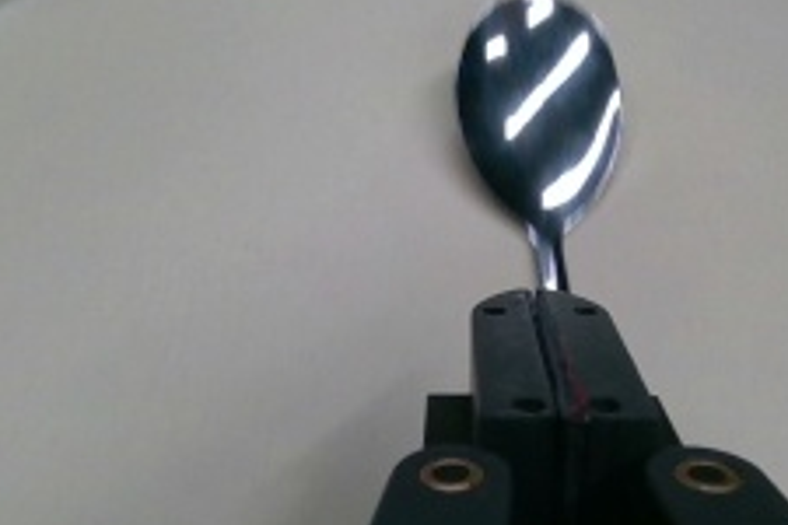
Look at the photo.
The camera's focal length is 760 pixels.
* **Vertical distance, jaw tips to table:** 27 mm
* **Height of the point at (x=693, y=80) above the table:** 0 mm
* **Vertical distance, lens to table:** 129 mm
